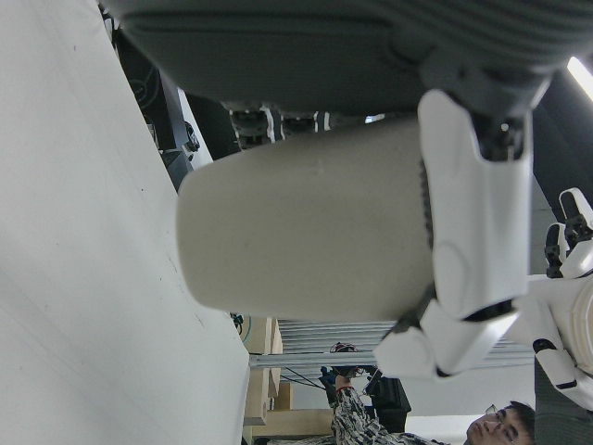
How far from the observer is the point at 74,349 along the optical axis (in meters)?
0.49

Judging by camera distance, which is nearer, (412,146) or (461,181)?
(461,181)

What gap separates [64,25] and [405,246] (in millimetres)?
569

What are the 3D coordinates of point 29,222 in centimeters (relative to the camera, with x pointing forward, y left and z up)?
(43.3, 27.2, -0.3)

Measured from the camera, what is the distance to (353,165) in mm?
105

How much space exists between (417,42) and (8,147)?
1.487 feet

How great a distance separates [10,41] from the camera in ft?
1.39

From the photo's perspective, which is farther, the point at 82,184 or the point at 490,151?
the point at 82,184

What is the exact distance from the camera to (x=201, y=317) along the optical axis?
91.0cm

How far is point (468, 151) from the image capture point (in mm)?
75

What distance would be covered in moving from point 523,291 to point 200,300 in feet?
0.29

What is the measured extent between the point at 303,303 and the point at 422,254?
0.03 metres

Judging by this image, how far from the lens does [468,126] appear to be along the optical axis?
0.239ft

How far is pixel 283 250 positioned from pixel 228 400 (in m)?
1.06

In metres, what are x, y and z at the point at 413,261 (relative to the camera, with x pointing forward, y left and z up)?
(0.102, -0.028, -0.010)

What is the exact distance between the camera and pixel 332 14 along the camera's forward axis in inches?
2.85

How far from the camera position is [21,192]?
1.396ft

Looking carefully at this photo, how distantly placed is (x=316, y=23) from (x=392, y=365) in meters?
0.09

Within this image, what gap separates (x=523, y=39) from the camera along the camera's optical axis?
0.199 feet

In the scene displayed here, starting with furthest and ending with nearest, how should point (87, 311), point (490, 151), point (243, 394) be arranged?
1. point (243, 394)
2. point (87, 311)
3. point (490, 151)

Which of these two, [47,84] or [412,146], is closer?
[412,146]

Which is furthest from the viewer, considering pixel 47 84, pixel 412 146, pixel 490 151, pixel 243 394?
pixel 243 394

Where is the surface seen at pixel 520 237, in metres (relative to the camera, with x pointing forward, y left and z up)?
(0.080, -0.042, -0.003)
